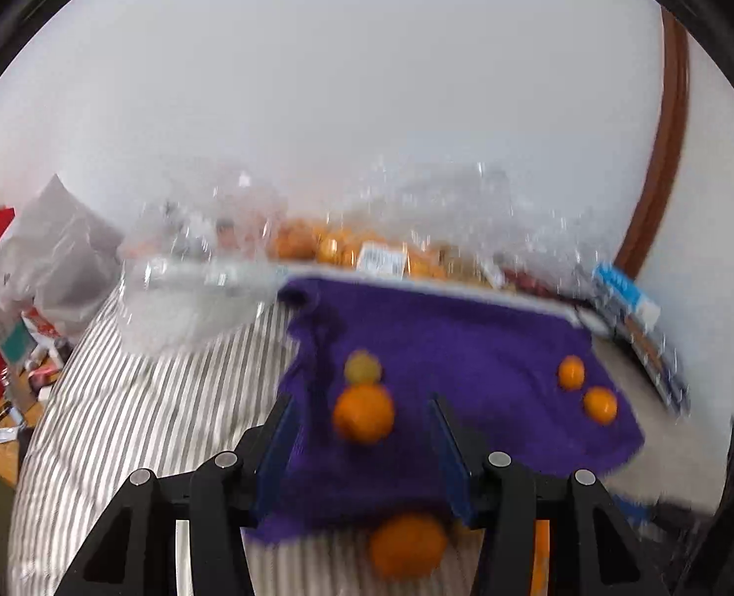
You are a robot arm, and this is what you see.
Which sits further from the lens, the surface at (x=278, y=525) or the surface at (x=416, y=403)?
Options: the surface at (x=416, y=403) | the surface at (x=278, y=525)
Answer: the surface at (x=416, y=403)
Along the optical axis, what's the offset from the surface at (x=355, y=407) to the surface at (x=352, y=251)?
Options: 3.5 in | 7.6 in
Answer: 7.6 in
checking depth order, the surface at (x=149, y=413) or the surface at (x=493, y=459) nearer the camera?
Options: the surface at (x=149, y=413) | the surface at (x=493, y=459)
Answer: the surface at (x=493, y=459)
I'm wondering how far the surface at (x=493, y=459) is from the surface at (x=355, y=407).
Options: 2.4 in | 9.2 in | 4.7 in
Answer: 4.7 in
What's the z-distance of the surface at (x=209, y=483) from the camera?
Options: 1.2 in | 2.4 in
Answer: 2.4 in
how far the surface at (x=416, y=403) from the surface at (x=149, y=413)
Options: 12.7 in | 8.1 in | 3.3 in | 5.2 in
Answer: 8.1 in
